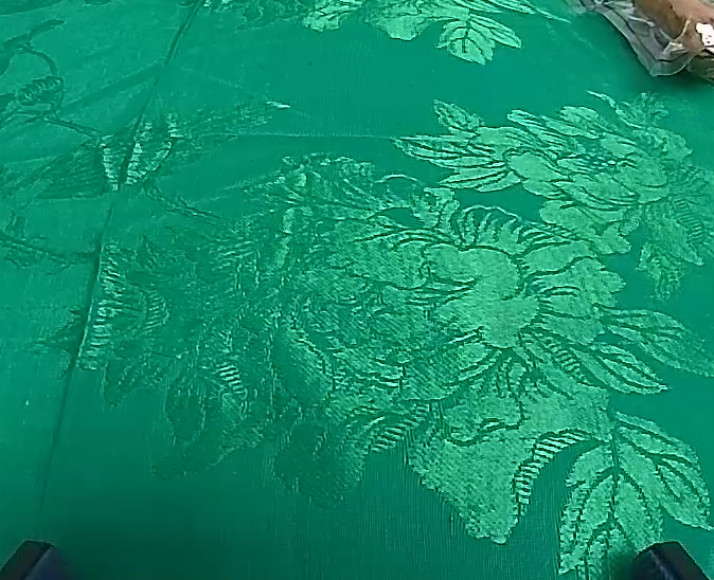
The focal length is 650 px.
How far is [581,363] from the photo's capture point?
5.49 inches

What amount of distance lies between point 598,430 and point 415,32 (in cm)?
17.8

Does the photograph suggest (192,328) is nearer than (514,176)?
Yes

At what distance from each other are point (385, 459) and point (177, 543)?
0.043 meters

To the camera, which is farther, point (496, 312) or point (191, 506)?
point (496, 312)

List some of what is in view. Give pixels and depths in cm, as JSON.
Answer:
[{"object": "green cloth", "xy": [339, 269], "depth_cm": 15.8}]

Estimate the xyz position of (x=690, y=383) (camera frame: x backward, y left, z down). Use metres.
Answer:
(-0.136, -0.077, 0.020)

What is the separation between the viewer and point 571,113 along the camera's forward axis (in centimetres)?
20.9

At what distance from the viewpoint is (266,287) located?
6.03 inches

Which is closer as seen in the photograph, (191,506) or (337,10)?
(191,506)

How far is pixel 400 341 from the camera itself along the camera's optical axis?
5.64 inches

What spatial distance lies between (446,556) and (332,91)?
0.156 m

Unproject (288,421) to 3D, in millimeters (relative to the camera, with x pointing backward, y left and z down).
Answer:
(-129, 14, 26)

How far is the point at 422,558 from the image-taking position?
11.0cm

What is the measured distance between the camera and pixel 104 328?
0.145 metres

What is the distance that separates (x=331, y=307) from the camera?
0.490 feet

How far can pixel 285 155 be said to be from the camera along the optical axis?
189 mm
